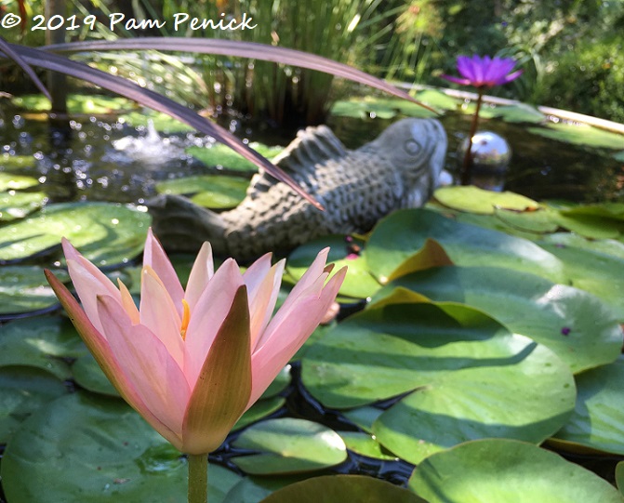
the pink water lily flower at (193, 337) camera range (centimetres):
33
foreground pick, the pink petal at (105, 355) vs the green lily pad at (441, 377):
pink petal
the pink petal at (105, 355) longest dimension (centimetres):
8
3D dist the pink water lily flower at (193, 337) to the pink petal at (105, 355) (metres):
0.03
